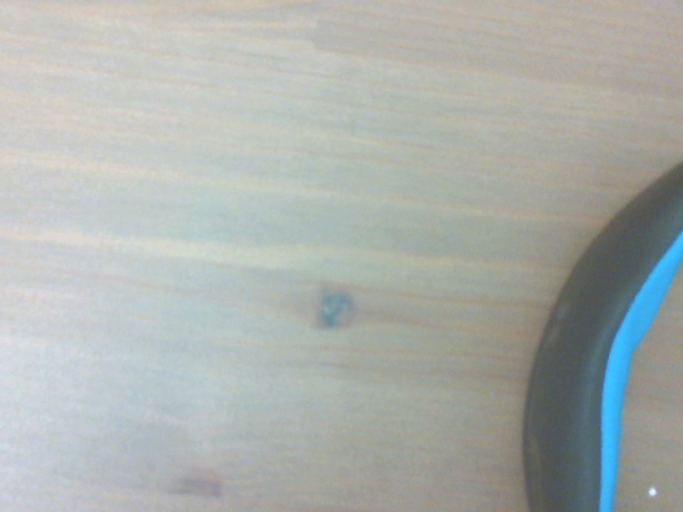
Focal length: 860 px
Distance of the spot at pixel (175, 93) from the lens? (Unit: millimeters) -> 178
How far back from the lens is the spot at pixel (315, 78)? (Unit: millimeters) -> 181
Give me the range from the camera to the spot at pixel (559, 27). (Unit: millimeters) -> 188
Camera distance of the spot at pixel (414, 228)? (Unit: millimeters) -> 180
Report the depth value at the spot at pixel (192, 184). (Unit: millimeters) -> 176
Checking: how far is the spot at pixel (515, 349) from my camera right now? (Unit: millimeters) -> 180
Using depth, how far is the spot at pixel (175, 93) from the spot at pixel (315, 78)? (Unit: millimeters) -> 29
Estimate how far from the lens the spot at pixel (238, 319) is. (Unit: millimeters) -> 174
